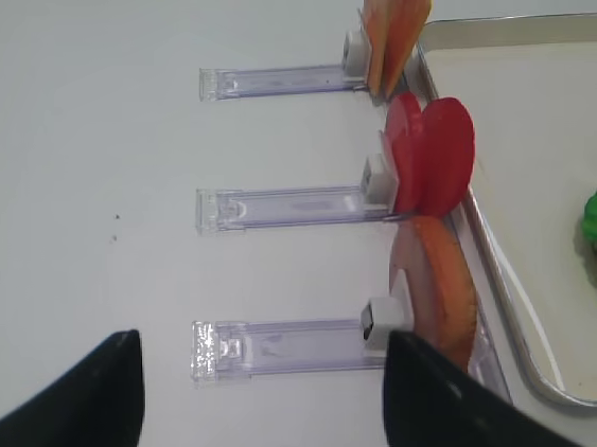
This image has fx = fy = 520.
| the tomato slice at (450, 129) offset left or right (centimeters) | right 12 |
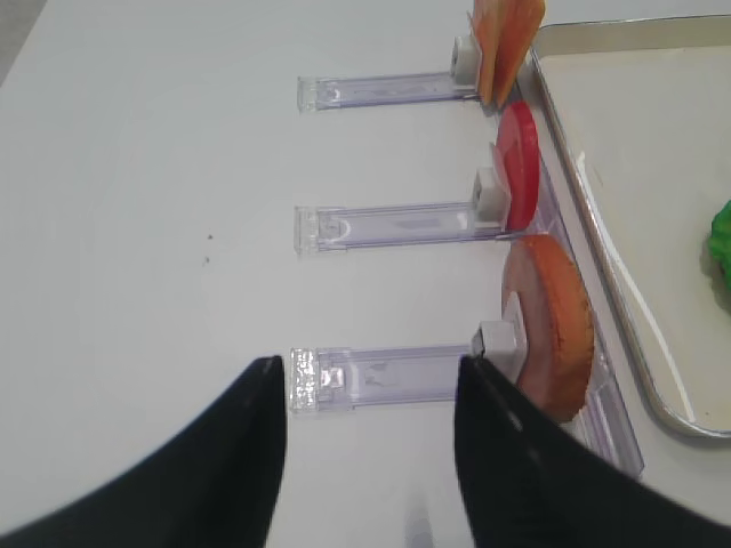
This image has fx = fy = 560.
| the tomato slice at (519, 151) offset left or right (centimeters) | right 9 |
